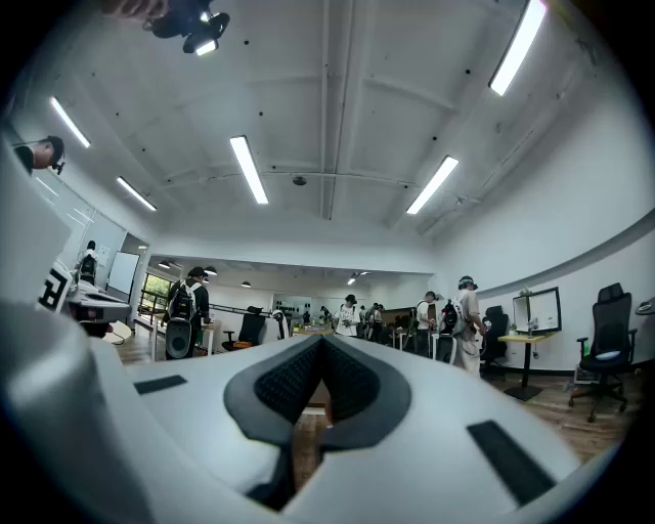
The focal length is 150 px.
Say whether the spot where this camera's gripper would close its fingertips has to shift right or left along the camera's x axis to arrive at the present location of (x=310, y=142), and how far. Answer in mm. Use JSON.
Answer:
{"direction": "left", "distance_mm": 232}

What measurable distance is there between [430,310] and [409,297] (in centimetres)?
101.2

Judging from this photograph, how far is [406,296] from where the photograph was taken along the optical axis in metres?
4.85

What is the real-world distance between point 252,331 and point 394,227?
12.629 feet

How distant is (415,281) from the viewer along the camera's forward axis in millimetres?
4548

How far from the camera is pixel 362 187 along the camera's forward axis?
284.8 cm

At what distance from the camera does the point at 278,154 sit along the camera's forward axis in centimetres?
228.2

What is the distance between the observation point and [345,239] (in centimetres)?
356.9

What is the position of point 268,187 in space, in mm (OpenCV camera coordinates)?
(-1244, -1541, 3069)

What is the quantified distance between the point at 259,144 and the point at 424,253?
425.9 cm

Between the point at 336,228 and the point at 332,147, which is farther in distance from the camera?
the point at 336,228

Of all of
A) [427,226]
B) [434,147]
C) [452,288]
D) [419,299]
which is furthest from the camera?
[419,299]

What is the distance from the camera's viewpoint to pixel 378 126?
5.563 feet

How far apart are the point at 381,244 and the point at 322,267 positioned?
4.970 ft

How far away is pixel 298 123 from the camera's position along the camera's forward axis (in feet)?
5.79

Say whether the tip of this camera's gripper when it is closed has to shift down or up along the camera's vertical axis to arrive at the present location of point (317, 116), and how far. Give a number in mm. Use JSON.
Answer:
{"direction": "up", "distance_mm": 2002}

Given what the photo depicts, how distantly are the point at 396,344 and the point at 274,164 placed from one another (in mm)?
5881

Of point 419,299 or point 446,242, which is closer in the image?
point 446,242

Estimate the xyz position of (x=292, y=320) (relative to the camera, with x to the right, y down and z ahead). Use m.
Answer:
(-0.710, 1.315, 3.078)

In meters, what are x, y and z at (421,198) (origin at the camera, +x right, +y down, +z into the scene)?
(1.471, -0.936, 2.070)

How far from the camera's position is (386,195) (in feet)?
9.75

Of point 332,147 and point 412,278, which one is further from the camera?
point 412,278

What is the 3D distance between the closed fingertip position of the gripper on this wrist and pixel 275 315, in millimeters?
2705

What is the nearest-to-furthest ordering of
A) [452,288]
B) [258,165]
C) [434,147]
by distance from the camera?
1. [434,147]
2. [258,165]
3. [452,288]

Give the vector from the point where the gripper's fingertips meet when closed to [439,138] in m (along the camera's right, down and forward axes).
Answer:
(1.677, -1.817, 1.501)

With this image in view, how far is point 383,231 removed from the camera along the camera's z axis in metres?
3.68

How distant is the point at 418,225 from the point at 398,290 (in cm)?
266.2
